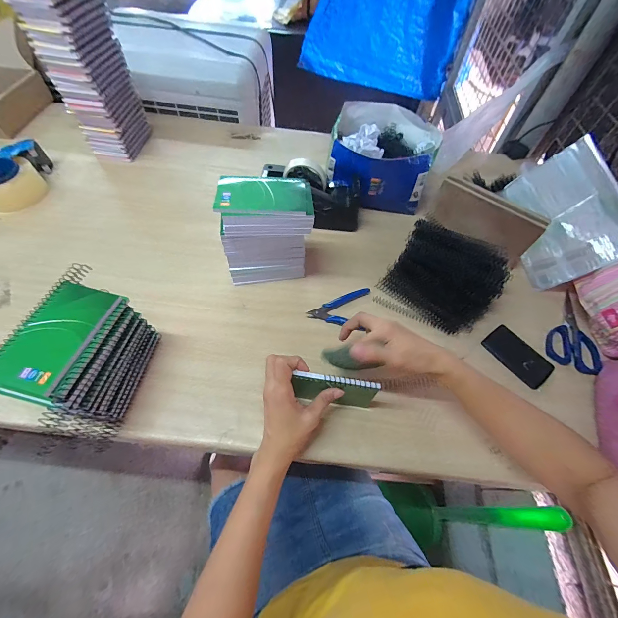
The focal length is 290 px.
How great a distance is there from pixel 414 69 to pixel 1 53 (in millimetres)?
1867

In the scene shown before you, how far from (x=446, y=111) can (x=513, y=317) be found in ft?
5.181

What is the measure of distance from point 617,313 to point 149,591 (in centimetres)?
153.3

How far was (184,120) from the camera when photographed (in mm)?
863

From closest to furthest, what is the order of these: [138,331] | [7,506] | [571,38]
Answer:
1. [138,331]
2. [571,38]
3. [7,506]

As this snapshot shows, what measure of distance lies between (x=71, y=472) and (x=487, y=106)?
1938mm

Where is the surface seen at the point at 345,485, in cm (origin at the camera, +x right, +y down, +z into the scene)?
(7.2, 34.2, 56.9)

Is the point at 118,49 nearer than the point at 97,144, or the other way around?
the point at 118,49

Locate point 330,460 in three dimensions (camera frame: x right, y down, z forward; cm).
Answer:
(2.8, 20.5, 39.6)

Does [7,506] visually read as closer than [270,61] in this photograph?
No

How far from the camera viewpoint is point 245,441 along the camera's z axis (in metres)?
0.398

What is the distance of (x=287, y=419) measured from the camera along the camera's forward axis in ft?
1.157

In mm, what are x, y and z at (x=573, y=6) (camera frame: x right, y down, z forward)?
(652, -746, 723)

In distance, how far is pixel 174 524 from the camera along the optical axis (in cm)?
107.8

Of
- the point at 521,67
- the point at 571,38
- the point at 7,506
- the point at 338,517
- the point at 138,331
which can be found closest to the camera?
the point at 138,331

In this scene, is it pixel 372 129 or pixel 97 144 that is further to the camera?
pixel 97 144

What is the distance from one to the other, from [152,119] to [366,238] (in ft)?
2.403

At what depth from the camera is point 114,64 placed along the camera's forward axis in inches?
25.37

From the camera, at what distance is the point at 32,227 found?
59.6 centimetres

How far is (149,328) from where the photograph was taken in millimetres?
440

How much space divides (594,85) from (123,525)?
1.991 meters

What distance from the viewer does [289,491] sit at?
55.3cm

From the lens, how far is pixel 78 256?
54.7cm
